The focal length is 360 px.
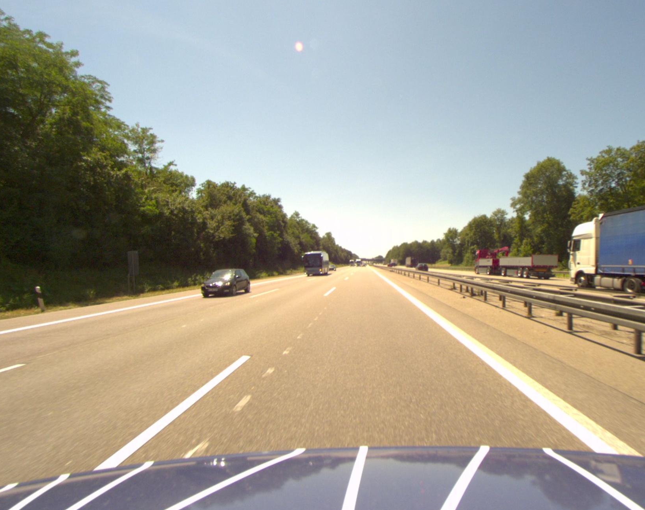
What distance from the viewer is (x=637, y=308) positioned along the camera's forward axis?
6.13 m

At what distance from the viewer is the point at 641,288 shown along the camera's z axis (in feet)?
46.5

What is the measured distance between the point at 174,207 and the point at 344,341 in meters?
30.0

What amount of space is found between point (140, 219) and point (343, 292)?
56.4 feet

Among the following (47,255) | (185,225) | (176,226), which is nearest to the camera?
(47,255)

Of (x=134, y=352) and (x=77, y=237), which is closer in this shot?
(x=134, y=352)

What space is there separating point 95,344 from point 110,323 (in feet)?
12.2

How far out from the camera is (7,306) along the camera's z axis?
16.6m

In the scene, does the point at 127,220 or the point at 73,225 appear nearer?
the point at 73,225

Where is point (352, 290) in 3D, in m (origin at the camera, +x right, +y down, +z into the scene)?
(1.90, 2.15, 20.98)

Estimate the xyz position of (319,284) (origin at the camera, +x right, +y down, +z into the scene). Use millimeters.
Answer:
(-58, 2407, 29140)

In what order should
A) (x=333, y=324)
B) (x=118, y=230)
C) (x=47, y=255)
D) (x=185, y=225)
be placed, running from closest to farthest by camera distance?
1. (x=333, y=324)
2. (x=47, y=255)
3. (x=118, y=230)
4. (x=185, y=225)

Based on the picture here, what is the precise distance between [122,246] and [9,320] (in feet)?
46.3

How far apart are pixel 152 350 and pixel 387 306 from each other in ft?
26.5

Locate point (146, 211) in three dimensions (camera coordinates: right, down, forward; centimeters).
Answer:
(-1293, -318, 2878)

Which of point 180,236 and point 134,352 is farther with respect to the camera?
point 180,236

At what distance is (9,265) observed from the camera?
63.8 feet

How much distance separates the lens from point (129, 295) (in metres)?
24.3

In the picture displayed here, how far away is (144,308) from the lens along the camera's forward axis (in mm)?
16246

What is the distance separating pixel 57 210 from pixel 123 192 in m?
5.26

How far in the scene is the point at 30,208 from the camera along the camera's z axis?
2134 cm

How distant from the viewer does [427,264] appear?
54.9m

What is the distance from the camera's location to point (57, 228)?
75.1 feet
